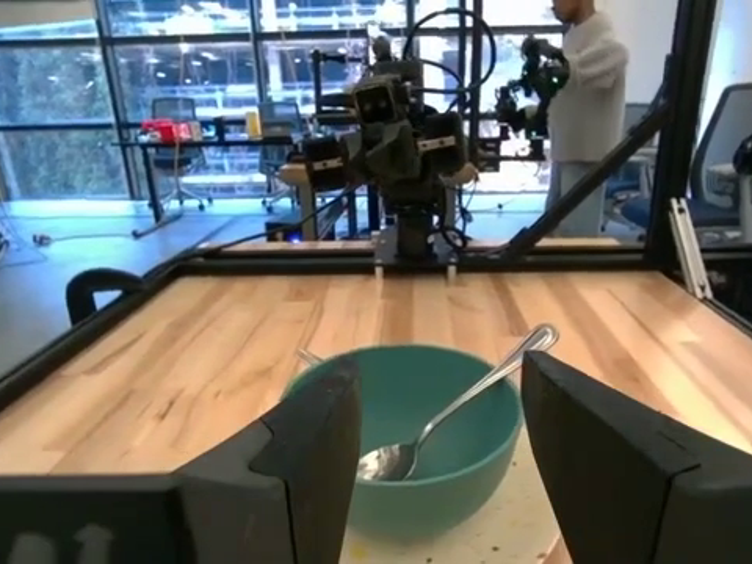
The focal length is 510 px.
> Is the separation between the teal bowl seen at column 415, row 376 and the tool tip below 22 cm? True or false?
false
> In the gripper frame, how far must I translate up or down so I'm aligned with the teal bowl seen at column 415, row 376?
down 13.5 cm
